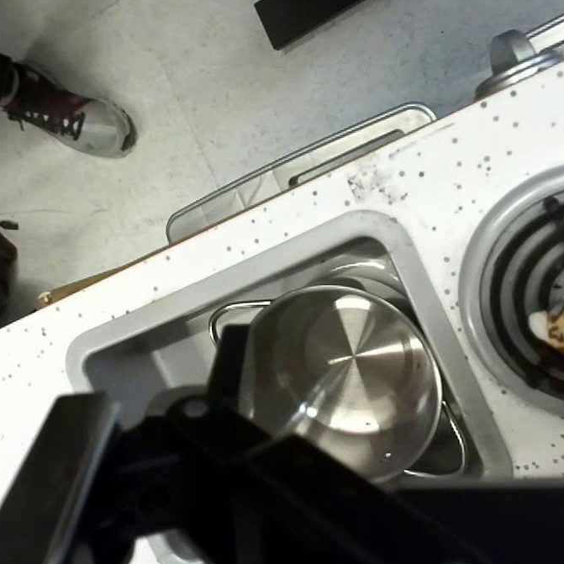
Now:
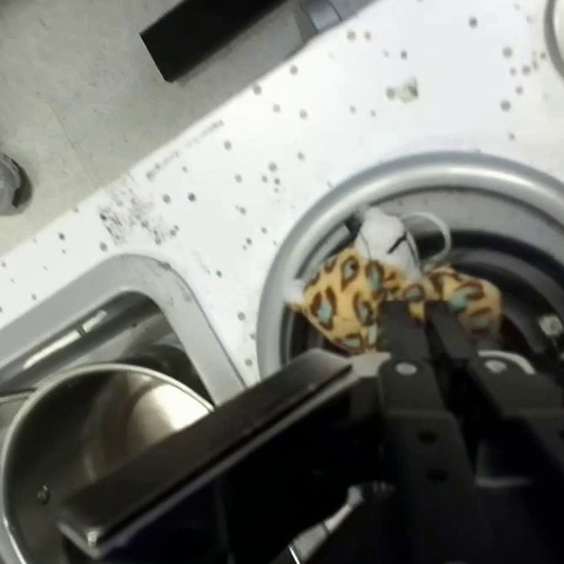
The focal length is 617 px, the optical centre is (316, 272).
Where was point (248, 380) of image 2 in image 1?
[445, 304]
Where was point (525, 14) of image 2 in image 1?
out of view
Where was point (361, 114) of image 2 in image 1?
[559, 128]
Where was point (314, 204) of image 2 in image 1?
[516, 187]
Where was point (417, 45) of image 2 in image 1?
out of view
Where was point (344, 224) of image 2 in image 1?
[538, 203]
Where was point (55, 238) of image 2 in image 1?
[310, 194]
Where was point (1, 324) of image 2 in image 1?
[257, 252]
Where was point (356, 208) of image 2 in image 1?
[549, 192]
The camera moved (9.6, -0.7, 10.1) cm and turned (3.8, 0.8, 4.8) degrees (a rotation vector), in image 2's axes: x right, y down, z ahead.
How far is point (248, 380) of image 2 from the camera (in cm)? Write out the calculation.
Same point in image 1: (445, 304)
Lens distortion: small
Corrected for the turn = (445, 304) rotated by (-3.8, -0.8, -4.8) degrees = (441, 334)
Parallax in x = 441 - 248 = 193 px
Pixels from centre = 441 - 316 = 125 px
Depth = (focal length * move right - pixels from centre * move ahead) / parallax = (617 * 9.6 - 125 * 10.1) / 193 = (5923.2 - 1262.5) / 193 = 4660.7 / 193 = 24.1 cm
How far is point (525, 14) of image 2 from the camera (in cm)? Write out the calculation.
Same point in image 1: out of view, so can't triangulate
Depth by eye ≈ 19.6 cm
